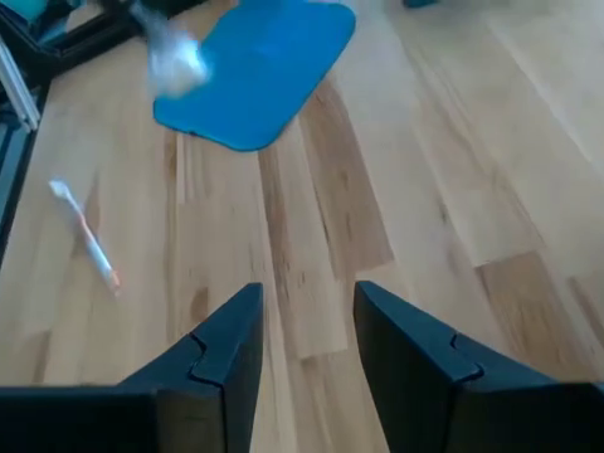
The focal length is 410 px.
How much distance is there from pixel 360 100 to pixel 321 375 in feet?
0.766

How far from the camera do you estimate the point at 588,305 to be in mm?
233

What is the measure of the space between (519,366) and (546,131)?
27.8 centimetres

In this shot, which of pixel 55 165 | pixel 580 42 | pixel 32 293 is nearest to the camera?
pixel 580 42

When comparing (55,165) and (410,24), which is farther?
(55,165)

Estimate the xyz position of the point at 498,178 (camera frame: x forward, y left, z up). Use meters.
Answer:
(0.286, -0.133, 0.033)

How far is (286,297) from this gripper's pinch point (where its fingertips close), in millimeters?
188

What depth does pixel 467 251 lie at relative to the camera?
0.882 feet

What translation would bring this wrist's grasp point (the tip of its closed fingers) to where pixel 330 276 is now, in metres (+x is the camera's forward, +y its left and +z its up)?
(0.182, -0.016, -0.017)

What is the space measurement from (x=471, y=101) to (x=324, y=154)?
0.394ft

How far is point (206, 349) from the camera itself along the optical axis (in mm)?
67

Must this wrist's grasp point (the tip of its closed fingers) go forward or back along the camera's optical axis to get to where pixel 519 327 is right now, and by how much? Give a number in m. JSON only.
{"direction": "forward", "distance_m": 0.129}

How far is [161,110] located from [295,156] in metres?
0.197

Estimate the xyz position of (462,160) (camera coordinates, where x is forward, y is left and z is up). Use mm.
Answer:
(301, -115, 48)

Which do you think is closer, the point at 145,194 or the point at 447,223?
the point at 447,223

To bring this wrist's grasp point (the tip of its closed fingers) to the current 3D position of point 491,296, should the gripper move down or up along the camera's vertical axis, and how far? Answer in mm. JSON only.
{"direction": "down", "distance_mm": 23}

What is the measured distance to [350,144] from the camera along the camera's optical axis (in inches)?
13.49

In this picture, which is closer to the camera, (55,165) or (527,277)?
(527,277)

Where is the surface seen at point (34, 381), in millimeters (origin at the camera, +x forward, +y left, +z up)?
(333, 229, -133)

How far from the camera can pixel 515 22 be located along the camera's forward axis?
0.347 m

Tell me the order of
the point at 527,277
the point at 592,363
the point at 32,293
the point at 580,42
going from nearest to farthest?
1. the point at 592,363
2. the point at 527,277
3. the point at 580,42
4. the point at 32,293

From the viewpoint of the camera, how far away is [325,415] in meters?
0.248

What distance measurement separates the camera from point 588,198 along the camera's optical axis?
0.260 m

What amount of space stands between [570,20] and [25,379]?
1.759 feet

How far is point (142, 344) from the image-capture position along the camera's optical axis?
31.5cm

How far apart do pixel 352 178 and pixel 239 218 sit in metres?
0.099

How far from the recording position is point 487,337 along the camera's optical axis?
24.1 cm
